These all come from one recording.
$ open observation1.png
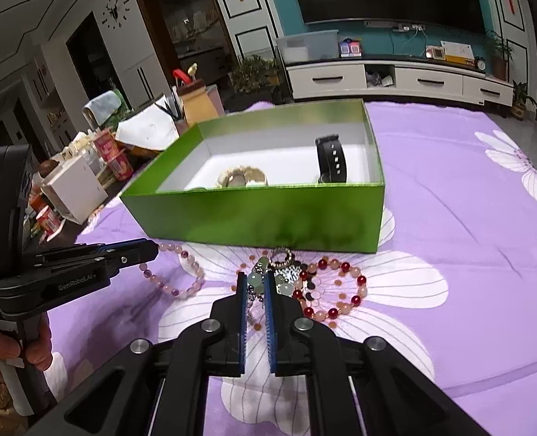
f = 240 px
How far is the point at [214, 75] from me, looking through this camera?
It's roughly 319.8 centimetres from the lens.
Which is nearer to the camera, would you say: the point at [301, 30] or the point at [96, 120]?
The point at [96, 120], I think.
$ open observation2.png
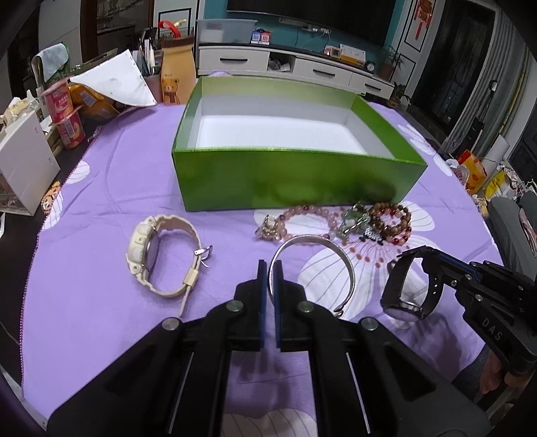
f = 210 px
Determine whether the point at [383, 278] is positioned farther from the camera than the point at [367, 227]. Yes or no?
no
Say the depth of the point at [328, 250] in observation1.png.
20.4 centimetres.
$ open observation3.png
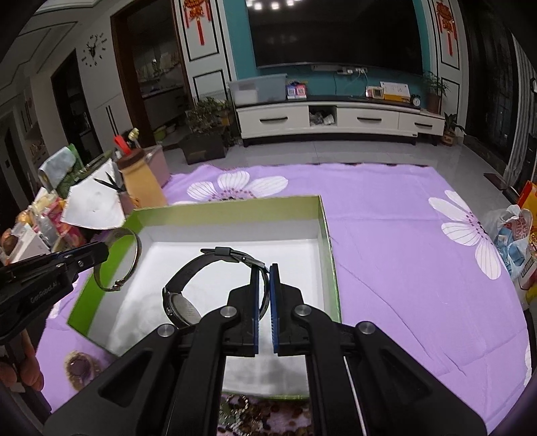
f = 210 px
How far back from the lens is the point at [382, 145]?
Roughly 155.2 centimetres from the viewpoint.
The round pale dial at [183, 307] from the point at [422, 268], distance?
Roughly 27.5 centimetres in a straight line.
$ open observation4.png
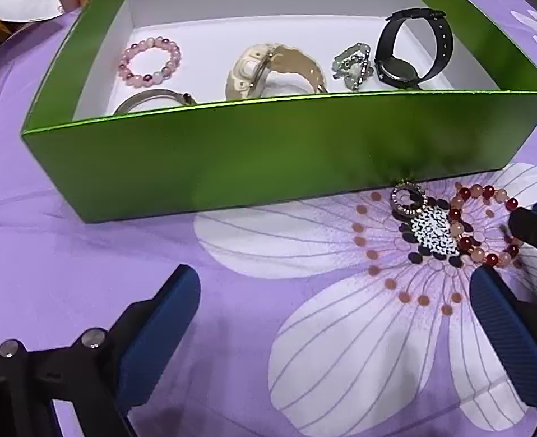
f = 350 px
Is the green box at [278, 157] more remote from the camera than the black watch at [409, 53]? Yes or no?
no
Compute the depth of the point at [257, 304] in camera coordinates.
I'd estimate 15.9 centimetres.
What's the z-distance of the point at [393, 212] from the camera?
18.4 centimetres from the camera.
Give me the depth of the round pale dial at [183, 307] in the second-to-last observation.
Looks like 12.3 centimetres.
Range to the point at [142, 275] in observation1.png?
The depth is 23.8 centimetres.
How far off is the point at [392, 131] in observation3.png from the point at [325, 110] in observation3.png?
65.4 centimetres or so.
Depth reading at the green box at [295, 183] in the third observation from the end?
18.3 centimetres.
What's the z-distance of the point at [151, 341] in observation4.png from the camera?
It's roughly 8.8 centimetres from the lens.
